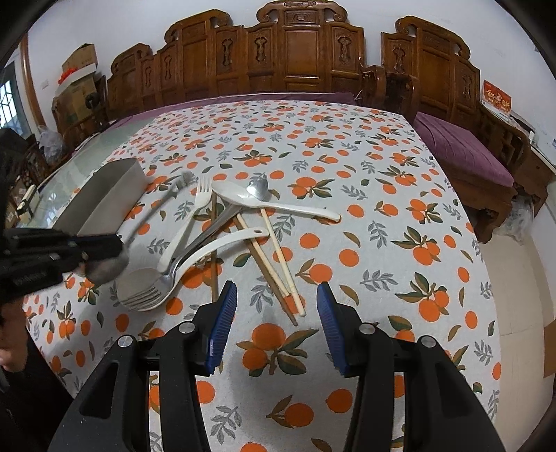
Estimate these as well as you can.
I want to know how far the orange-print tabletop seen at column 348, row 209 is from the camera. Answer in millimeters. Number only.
252

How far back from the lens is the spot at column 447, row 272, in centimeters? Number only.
18.3

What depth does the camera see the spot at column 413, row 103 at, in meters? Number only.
0.507

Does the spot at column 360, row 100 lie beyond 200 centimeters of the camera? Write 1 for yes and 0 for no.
0

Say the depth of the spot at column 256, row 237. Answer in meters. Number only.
0.231

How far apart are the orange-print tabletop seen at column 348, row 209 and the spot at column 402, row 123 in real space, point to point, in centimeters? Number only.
42.1

